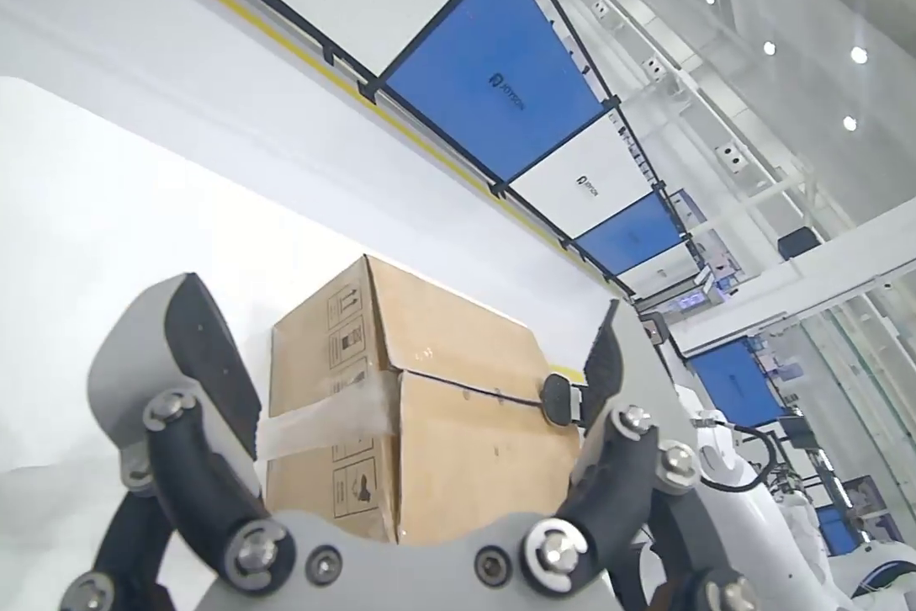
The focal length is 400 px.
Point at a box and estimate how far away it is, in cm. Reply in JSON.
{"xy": [469, 450], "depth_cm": 34.8}
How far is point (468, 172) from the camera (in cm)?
312.9
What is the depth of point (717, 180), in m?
6.31
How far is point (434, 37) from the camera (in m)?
2.28
